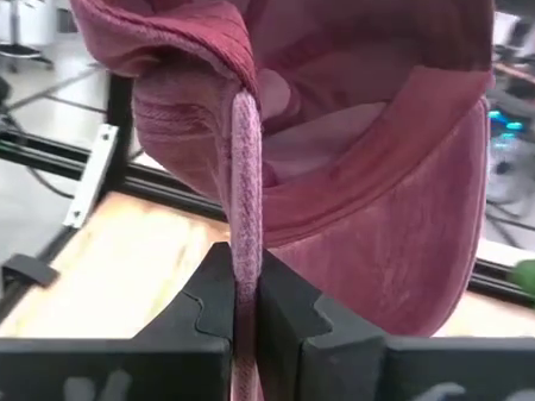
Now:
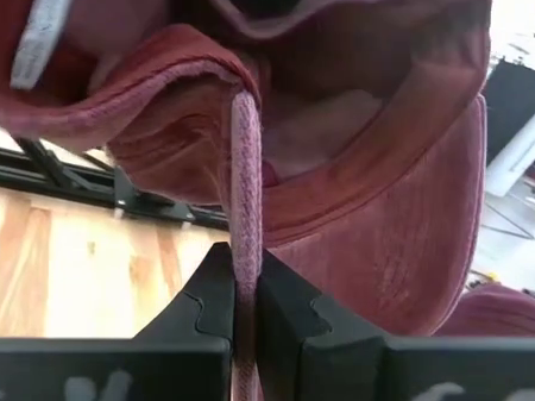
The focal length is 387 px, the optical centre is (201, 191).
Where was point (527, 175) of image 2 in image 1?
out of view
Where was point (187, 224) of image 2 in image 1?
hidden
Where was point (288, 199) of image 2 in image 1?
moved
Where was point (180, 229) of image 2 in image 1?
hidden
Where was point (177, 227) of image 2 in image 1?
hidden
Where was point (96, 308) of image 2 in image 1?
hidden
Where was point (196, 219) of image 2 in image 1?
hidden
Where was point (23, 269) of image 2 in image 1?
hidden
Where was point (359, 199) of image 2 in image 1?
moved
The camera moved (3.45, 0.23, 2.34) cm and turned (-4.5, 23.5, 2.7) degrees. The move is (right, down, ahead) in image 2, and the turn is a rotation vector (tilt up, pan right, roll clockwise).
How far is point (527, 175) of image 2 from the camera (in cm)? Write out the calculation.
Match in image 1: out of view, so can't triangulate
Depth by eye ≈ 439.4 cm
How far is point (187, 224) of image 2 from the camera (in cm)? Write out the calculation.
Match in image 1: hidden, so can't triangulate
Depth by eye ≈ 61.1 cm
